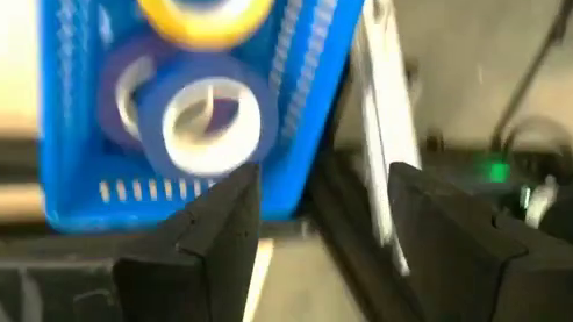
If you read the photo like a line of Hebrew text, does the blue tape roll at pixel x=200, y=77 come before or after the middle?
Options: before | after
after
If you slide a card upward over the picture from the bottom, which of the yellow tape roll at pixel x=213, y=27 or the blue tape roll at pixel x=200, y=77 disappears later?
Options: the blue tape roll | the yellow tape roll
the yellow tape roll
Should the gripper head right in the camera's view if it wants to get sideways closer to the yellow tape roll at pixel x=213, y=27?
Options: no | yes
no
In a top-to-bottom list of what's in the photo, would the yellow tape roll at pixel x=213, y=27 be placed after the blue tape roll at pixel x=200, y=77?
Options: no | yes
no
